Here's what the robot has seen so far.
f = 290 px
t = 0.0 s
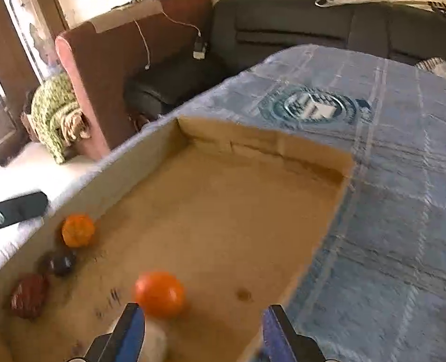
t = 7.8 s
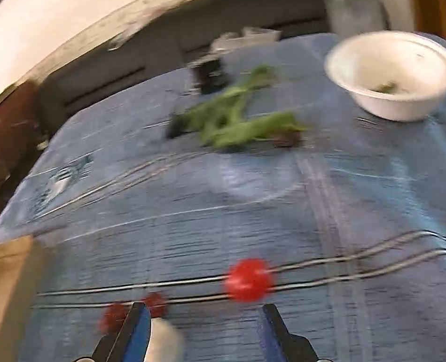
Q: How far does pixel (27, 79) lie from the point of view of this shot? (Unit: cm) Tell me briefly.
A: Approximately 160.5 centimetres.
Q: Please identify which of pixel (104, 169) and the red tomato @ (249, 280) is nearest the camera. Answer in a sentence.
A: The red tomato @ (249, 280) is nearer the lens.
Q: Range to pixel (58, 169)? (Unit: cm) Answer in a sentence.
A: Its depth is about 48.5 centimetres.
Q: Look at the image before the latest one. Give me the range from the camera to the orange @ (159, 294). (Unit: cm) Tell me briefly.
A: Around 16.2 centimetres.
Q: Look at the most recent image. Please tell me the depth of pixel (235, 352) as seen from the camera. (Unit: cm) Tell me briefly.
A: Maybe 16.0 centimetres.
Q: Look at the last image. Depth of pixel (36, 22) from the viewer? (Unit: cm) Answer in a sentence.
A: Its depth is about 133.7 centimetres.
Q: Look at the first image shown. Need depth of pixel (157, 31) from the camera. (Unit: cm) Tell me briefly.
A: Around 141.2 centimetres.
